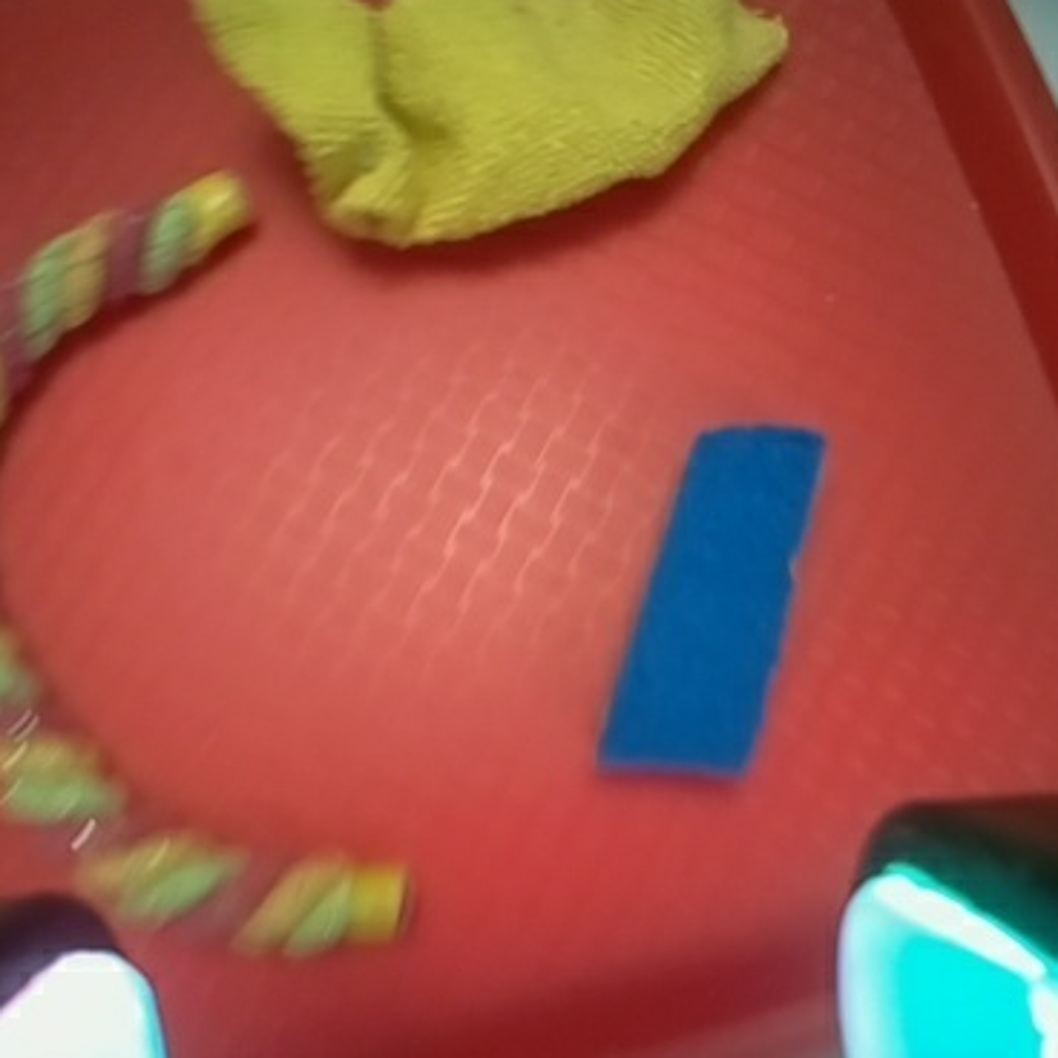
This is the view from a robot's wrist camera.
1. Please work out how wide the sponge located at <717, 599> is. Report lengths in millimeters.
around 27 mm
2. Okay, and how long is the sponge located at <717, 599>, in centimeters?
around 7.0 cm
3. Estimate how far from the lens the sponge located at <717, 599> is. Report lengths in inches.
around 7.1 in
